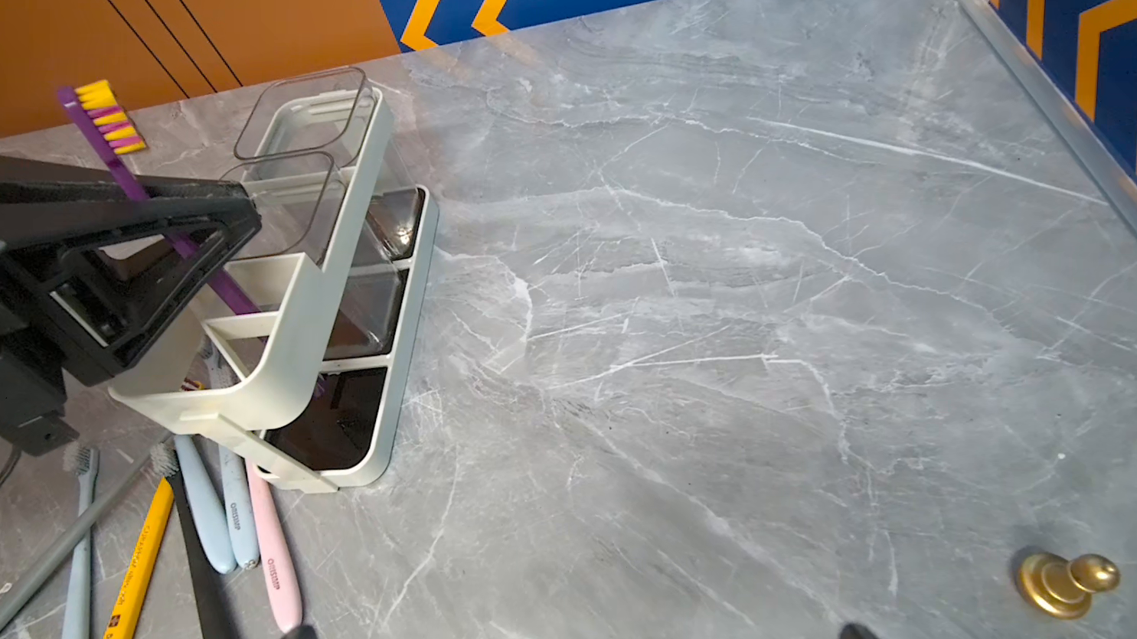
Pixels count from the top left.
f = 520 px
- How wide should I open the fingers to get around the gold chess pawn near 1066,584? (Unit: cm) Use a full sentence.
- Measured across, the gold chess pawn near 1066,584 comes to 2.4 cm.
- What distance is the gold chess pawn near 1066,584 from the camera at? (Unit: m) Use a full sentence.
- The gold chess pawn near 1066,584 is at a depth of 0.217 m.
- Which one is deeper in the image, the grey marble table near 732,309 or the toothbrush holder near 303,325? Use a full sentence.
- Checking the toothbrush holder near 303,325 against the grey marble table near 732,309, the farther from the camera turns out to be the grey marble table.
